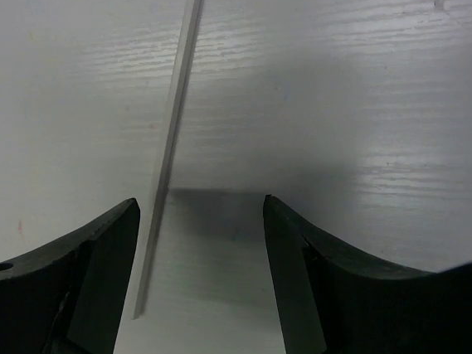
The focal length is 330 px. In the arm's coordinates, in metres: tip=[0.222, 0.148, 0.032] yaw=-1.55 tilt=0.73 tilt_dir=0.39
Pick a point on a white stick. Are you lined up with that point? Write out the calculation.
White stick: pixel (148, 230)
Spot straight below the gripper: (208, 198)
Gap right in the picture ≈ -0.032 m
Gap up in the picture ≈ -0.020 m
Picture right, in the arm's axes = (cos(yaw), sin(yaw)) = (cos(-1.55), sin(-1.55)) = (0.021, -1.000)
Picture up, in the arm's axes = (-sin(yaw), cos(yaw)) = (1.000, 0.021)
Move = gap right * picture right + gap up * picture up = -0.032 * (0.021, -1.000) + (-0.020) * (1.000, 0.021) = (-0.021, 0.032) m
Goal = tip + move = (0.222, 0.148) + (-0.021, 0.032) = (0.201, 0.180) m
Distance to move = sqrt((-0.021)^2 + 0.032^2) = 0.038 m
Lined up (within 0.02 m)? 0.038 >= 0.02, so no
